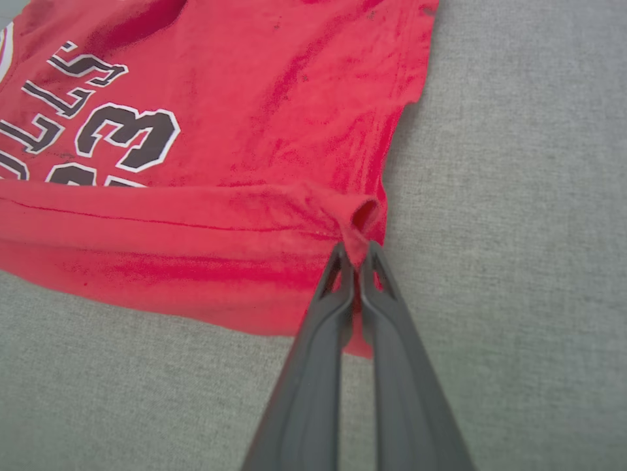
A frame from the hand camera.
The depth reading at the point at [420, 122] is 169 mm.
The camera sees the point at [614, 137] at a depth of 141 mm.
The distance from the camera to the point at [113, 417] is 166 mm.
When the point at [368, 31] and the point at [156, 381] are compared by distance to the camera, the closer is the point at [156, 381].
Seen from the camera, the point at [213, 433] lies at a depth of 150 mm.
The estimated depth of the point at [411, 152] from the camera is 164 mm.
